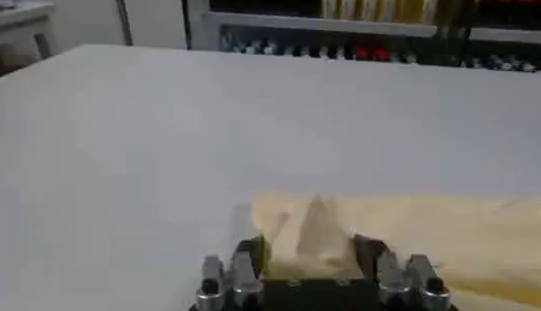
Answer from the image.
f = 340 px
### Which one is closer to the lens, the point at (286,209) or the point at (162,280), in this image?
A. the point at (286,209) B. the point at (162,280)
B

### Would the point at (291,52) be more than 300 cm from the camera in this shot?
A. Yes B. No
B

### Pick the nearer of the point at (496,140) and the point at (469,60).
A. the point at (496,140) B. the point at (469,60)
A

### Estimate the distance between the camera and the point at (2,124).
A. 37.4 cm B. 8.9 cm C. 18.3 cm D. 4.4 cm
A

